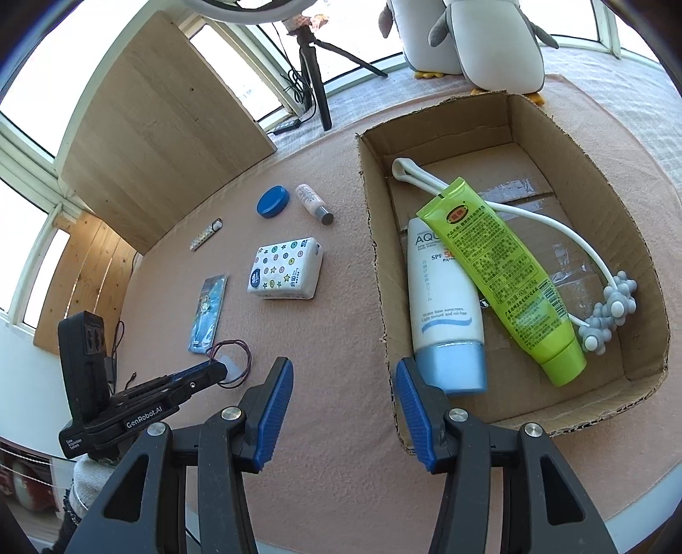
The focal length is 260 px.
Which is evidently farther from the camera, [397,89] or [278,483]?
[397,89]

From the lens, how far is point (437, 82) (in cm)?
30.4

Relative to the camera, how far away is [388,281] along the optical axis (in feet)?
0.523

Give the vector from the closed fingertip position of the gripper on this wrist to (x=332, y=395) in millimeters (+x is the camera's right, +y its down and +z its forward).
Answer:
(-9, 44, 74)

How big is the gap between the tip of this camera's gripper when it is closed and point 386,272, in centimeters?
6.7

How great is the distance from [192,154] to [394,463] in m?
0.583

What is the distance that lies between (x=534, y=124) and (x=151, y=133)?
61.6cm

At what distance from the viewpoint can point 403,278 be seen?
7.64 inches

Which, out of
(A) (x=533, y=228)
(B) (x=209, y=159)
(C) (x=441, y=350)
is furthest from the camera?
(B) (x=209, y=159)

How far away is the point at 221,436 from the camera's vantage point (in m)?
0.064

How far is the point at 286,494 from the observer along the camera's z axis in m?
0.183

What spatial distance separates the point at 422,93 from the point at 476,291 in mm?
354

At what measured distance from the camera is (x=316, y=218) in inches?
11.51

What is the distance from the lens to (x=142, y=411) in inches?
5.32

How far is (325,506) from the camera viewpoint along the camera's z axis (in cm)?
16.5

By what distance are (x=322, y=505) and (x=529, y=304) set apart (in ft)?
0.707

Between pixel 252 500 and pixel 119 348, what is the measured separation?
0.596 m

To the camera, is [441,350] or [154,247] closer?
[441,350]

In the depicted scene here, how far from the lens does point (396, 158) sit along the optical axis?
0.738 feet

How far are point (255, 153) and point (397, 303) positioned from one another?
0.429 m

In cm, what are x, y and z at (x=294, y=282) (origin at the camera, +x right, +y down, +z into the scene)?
(-4.2, -1.2, 23.1)

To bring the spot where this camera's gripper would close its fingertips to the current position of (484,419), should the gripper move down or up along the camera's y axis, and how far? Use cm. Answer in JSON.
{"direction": "down", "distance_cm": 4.5}

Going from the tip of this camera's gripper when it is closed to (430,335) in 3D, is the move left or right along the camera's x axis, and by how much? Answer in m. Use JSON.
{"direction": "right", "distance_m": 0.051}

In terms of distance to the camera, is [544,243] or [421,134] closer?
[544,243]

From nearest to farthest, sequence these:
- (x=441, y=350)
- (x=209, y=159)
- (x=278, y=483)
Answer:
(x=441, y=350) → (x=278, y=483) → (x=209, y=159)

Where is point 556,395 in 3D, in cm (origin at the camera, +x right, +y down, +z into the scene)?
(14.0, 6.5, 12.0)

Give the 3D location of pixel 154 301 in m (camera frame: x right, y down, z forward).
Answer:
(-0.403, 0.011, 0.459)
